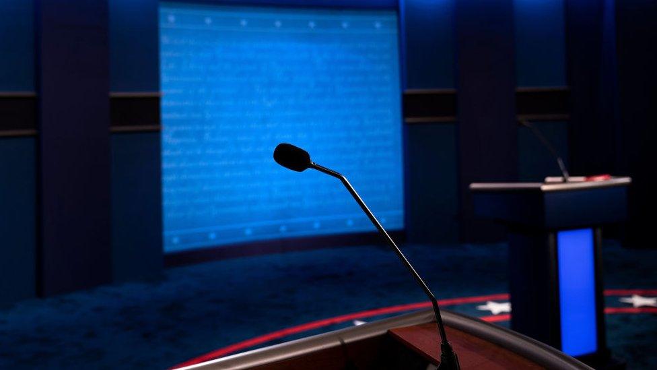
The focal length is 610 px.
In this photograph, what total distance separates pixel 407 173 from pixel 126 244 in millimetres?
3051

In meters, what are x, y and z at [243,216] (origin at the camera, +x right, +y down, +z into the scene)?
(-0.88, 0.32, 6.26)

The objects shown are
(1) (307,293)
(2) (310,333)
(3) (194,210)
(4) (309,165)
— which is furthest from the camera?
(3) (194,210)

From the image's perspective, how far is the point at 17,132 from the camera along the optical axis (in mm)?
4754

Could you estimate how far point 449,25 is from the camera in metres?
6.68

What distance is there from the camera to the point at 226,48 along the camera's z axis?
239 inches

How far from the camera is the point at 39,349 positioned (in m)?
3.56

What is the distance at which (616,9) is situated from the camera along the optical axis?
6.12 metres

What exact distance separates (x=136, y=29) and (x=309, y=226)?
2.65 metres

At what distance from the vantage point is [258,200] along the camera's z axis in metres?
6.32

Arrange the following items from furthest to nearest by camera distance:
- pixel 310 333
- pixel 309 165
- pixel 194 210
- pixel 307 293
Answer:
pixel 194 210 → pixel 307 293 → pixel 310 333 → pixel 309 165

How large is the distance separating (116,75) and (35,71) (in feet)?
2.27

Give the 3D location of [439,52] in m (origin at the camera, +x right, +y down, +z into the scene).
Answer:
(1.22, -1.45, 6.70)

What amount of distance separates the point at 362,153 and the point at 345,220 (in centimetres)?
76

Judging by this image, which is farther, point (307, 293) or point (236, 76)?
point (236, 76)

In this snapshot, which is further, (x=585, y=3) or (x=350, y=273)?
(x=585, y=3)

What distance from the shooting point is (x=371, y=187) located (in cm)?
675

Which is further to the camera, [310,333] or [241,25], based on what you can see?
[241,25]

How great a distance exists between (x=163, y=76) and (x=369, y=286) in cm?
278

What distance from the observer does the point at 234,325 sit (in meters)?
3.96

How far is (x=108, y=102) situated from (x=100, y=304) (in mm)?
1739

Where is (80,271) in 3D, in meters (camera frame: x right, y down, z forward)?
(-2.07, 0.72, 5.07)

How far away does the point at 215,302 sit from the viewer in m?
4.54
